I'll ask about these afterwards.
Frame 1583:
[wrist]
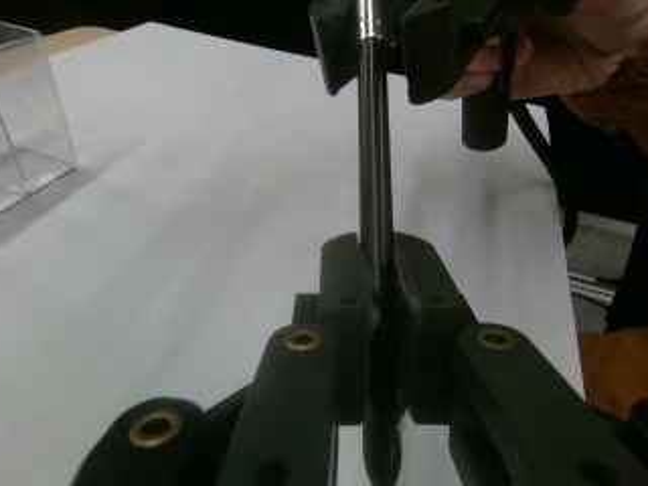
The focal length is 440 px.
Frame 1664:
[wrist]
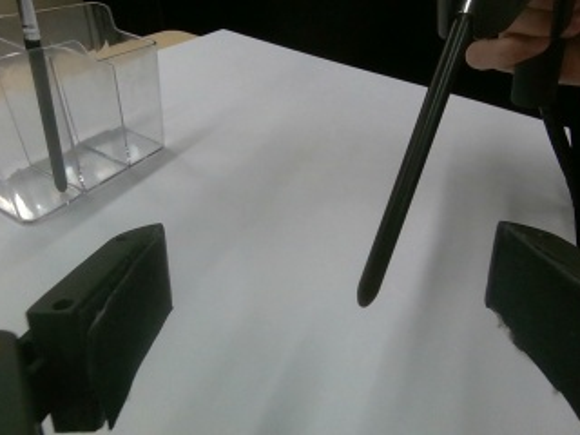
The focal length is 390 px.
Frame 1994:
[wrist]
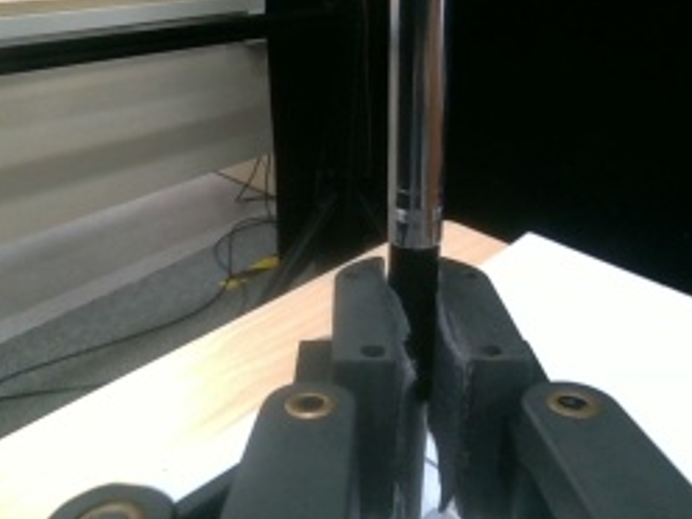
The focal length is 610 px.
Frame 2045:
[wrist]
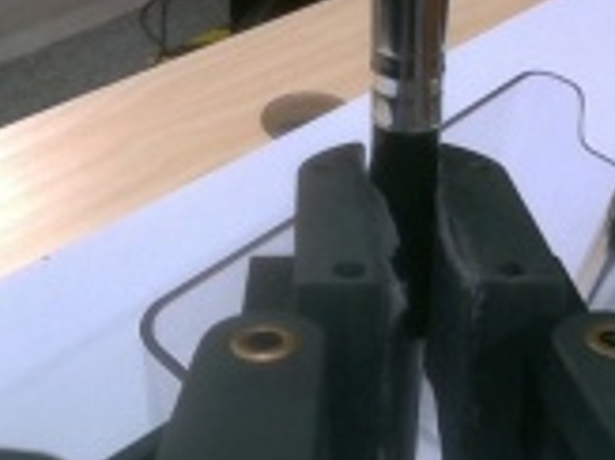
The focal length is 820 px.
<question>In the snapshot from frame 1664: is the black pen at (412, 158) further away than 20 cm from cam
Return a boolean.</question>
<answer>false</answer>
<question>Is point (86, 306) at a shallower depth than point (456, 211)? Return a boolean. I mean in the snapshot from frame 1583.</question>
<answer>true</answer>
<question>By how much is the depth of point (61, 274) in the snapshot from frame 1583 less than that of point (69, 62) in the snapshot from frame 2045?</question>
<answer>140.7 cm</answer>
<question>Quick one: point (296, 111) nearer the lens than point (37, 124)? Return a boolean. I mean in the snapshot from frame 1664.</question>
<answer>false</answer>
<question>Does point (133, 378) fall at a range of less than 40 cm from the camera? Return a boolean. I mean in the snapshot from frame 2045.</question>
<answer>true</answer>
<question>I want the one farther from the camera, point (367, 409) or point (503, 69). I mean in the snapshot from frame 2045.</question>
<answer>point (503, 69)</answer>
